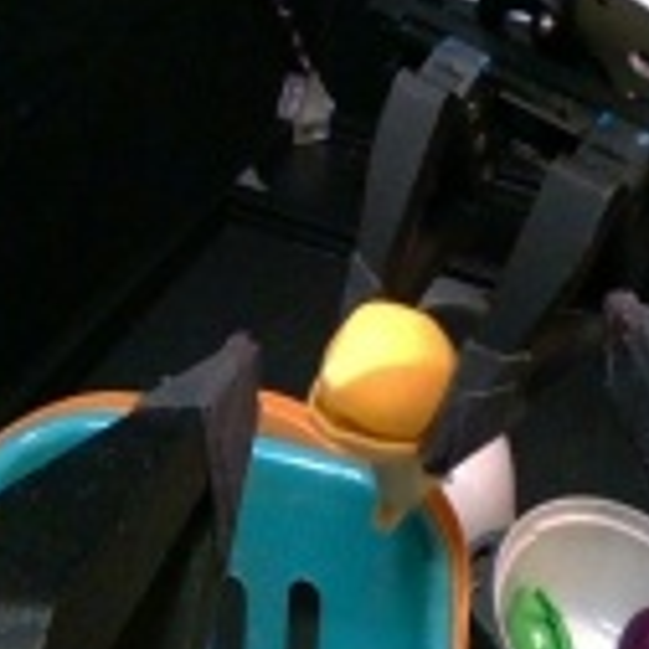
Query: quick q: the white bowl at pixel x=610, y=620 under 100 cm from the cam? Return a boolean.
Result: True
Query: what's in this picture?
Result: A blurry, dark view of a teal container with an orange rim, a yellow-orange object at its edge, a white round container holding something green and something purple, and dark gripper-like parts.
Query: Let me check the distance from pixel x=64, y=7 to the point at pixel x=270, y=543.
Result: approx 30.7 cm
Query: The white bowl at pixel x=610, y=620 is how far from pixel x=229, y=54?
Result: Estimated: 47.1 cm.
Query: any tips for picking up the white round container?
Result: Grip it gently by the rim and keep it upright so the items inside don't spill.
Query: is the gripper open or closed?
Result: I can't tell for sure, since only one dark finger-like part is clear at the lower left and the rest is hard to make out.
